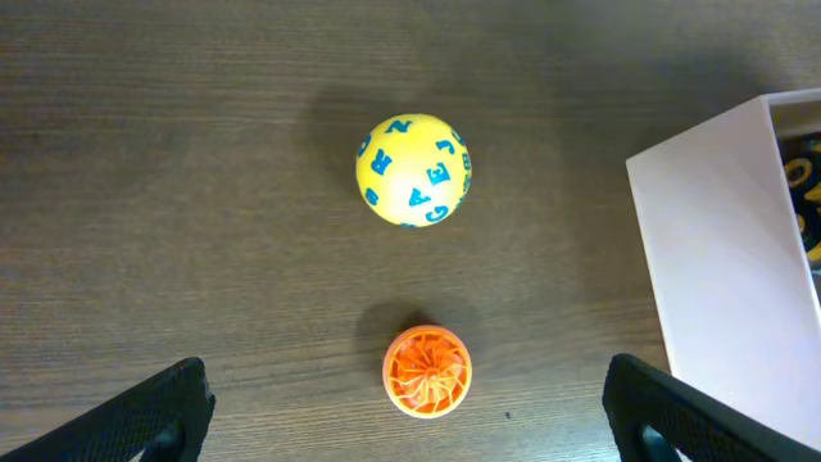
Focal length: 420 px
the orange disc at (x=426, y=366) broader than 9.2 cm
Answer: no
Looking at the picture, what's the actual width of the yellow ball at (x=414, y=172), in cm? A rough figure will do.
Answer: about 6 cm
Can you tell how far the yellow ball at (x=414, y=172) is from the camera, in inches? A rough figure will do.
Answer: about 8 in
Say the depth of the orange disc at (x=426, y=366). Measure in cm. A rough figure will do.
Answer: about 24 cm
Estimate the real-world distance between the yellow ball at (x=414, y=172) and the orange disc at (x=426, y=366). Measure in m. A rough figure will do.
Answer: about 0.11 m
